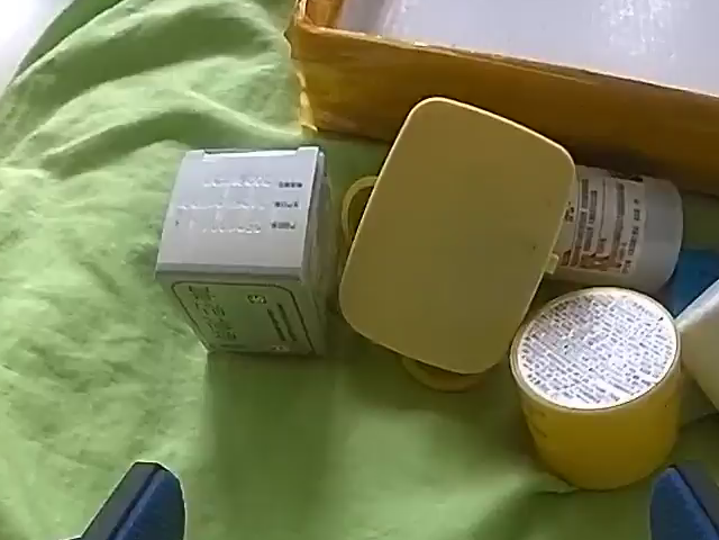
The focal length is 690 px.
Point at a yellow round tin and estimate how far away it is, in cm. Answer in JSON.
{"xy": [597, 384], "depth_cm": 14.7}
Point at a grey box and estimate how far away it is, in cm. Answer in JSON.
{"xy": [248, 249], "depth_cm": 14.2}
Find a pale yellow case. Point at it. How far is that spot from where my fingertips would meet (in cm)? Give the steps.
Where the fingertips would meet: pixel (415, 465), depth ~ 13.1 cm
Pale yellow case: pixel (451, 237), depth ~ 16.4 cm
Ahead = object depth - fingertip depth = 16.4 - 13.1 = 3.3 cm
Right of the fingertips ~ 0.8 cm
Down from the fingertips ~ -4.6 cm
Straight-line distance = sqrt(ahead**2 + right**2 + down**2) = sqrt(3.3**2 + 0.8**2 + (-4.6)**2) = 5.7 cm
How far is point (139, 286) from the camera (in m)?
0.18
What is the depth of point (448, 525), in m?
0.15
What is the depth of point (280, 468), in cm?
15.9
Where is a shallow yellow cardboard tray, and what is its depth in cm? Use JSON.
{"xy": [686, 114], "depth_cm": 17.8}
